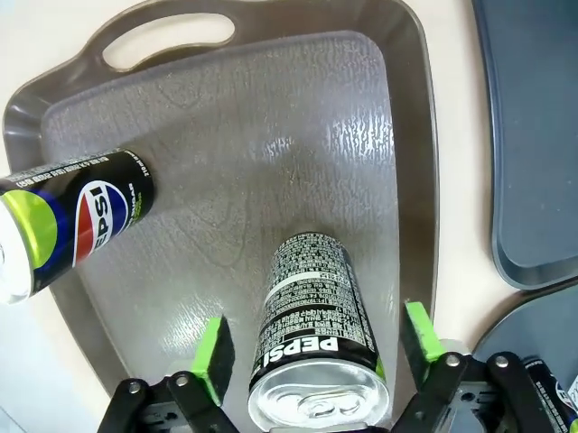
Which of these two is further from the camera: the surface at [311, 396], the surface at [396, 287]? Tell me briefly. The surface at [396, 287], I'd say.
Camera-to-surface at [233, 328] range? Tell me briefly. Close to 24.1 cm.
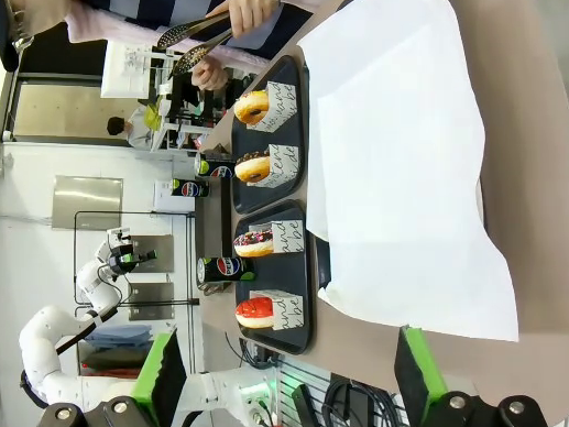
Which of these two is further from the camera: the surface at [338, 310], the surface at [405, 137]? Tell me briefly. The surface at [338, 310], I'd say.
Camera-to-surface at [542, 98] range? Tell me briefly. Close to 27.5 cm.
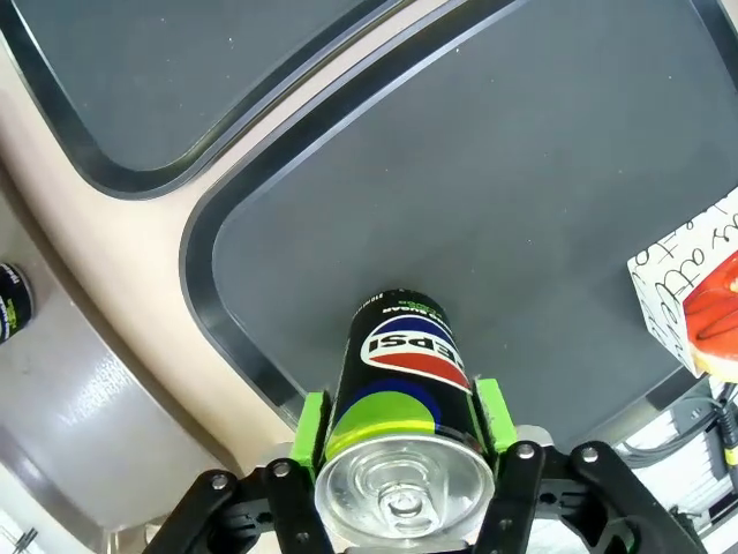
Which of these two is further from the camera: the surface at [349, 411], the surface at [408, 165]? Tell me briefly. The surface at [408, 165], I'd say.
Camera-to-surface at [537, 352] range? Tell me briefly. Close to 22.3 cm.
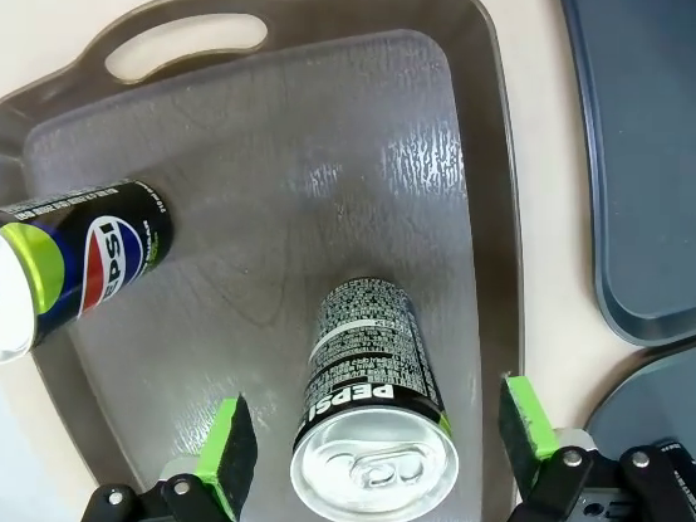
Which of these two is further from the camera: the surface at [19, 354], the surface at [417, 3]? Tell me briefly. The surface at [417, 3], I'd say.
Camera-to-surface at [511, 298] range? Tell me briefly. Close to 21.9 cm.
